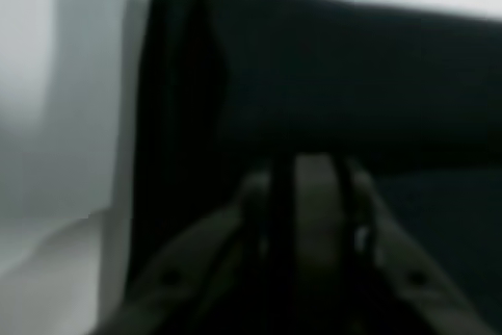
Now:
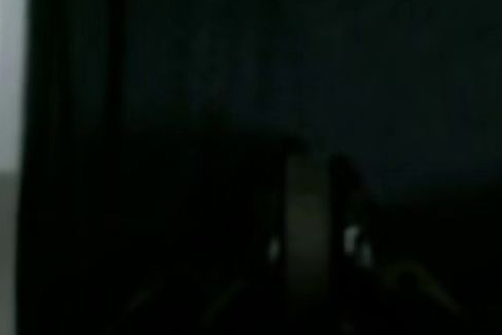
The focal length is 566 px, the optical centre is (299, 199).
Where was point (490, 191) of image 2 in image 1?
[460, 47]
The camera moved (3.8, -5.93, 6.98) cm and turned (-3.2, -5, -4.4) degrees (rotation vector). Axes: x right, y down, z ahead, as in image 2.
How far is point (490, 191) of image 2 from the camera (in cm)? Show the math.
In image 1: (460, 47)
Lens distortion: small
With the camera's turn undone = (460, 47) rotated by (3.2, 5, 4.4) degrees = (531, 23)
Shift in y = 23 - 191 = -168 px
Pixels from centre = 23 - 199 = -176 px
Depth = (focal length × move down - pixels from centre × move ahead) / shift = (566 × (-5.93) - (-176) × 6.98) / (-168) = (-3356.38 - (-1228.48)) / (-168) = -2127.9 / (-168) = 12.7 cm
